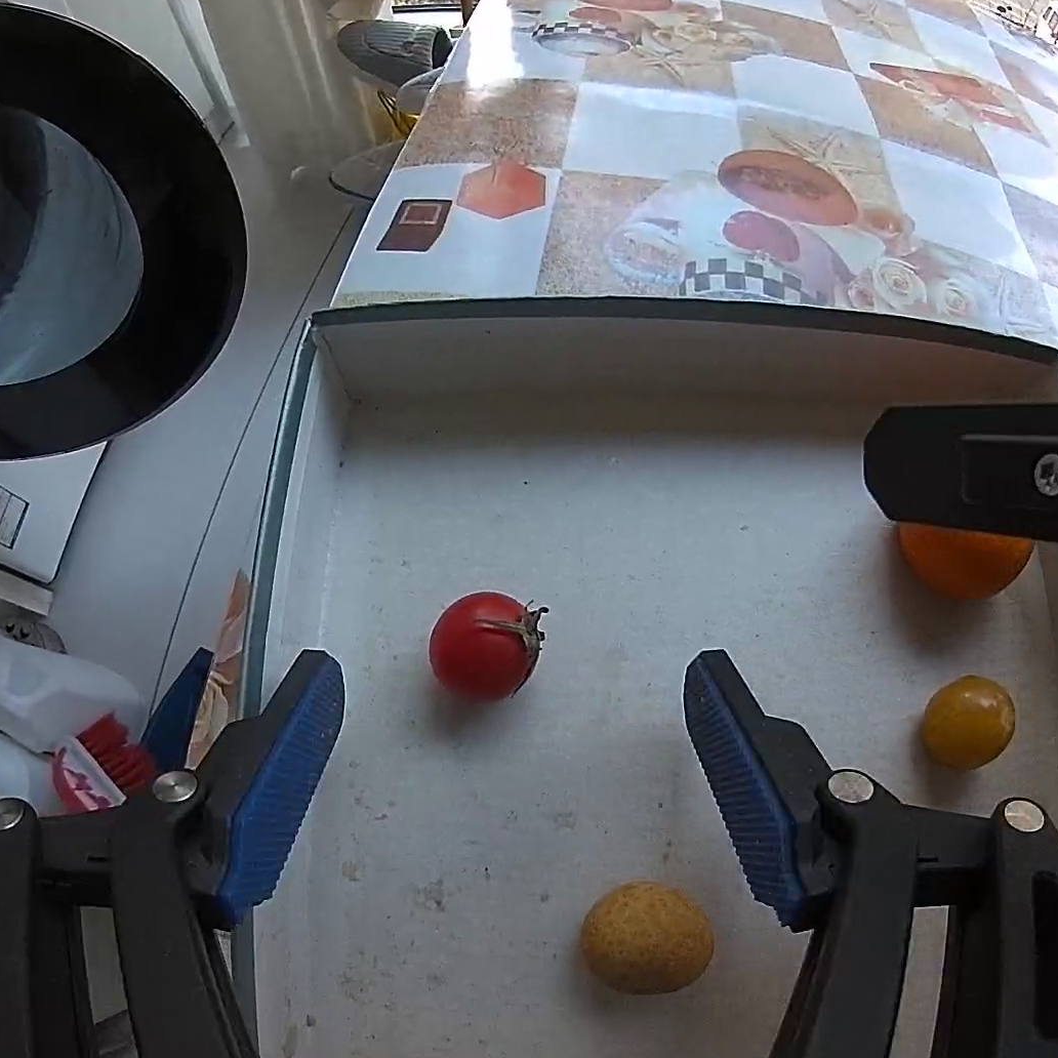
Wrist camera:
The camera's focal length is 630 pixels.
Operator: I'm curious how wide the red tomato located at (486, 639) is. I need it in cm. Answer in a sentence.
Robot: The real width of the red tomato located at (486, 639) is roughly 2.2 centimeters.
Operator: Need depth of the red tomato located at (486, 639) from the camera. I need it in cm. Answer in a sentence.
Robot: The depth of the red tomato located at (486, 639) is 12.3 centimeters.
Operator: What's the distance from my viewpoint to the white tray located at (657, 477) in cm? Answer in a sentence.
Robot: The distance between the camera and the white tray located at (657, 477) comes out to 15.3 centimeters.
